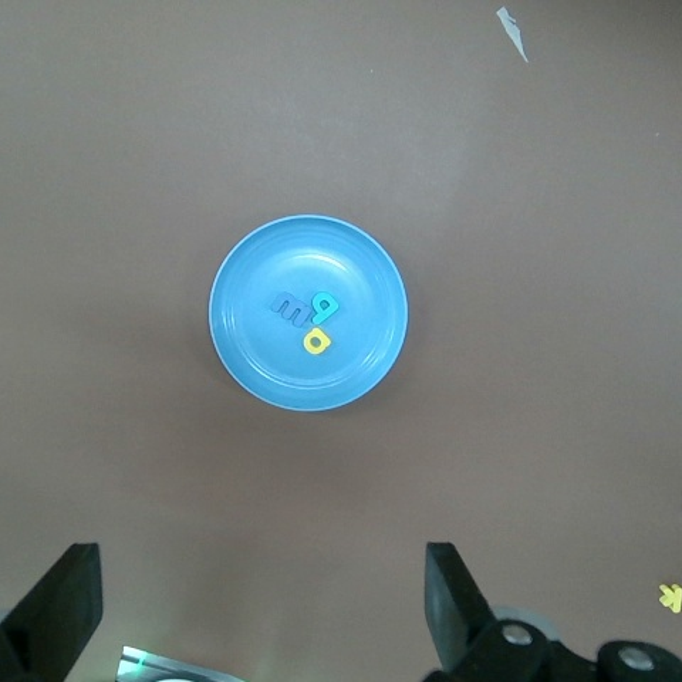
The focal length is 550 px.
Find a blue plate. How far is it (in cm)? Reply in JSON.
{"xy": [310, 311], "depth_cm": 56.3}
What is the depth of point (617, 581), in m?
0.64
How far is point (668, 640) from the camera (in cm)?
65.0
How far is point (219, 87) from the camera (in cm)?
52.9
